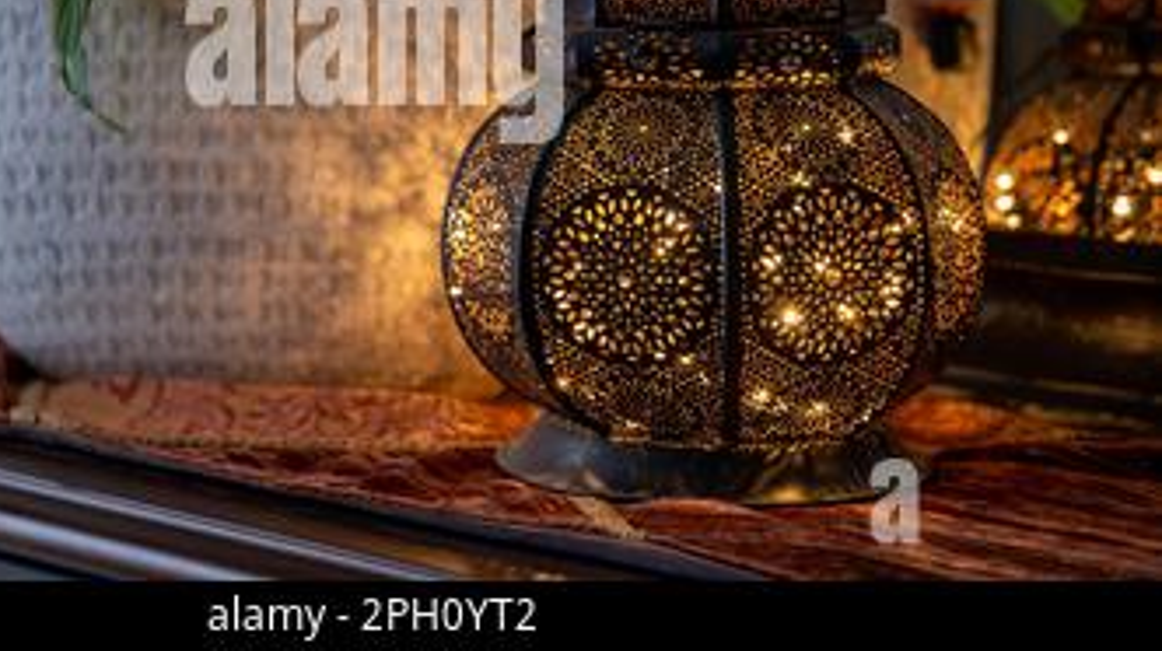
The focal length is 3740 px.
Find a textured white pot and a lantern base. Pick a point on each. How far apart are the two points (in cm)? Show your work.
Textured white pot: pixel (180, 166), depth: about 154.9 cm
Lantern base: pixel (701, 467), depth: about 138.8 cm
Offset across the image: about 22.9 cm
Depth offset = 154.9 - 138.8 = 16.1 cm
Straight-line distance = sqrt(offset across the image^2 + depth offset^2) = sqrt(22.9^2 + 16.1^2) = 28.0 cm
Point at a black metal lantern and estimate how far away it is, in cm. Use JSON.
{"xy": [715, 169], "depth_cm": 135.6}
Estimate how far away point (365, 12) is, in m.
1.525
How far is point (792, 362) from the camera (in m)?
1.362
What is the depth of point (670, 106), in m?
1.378
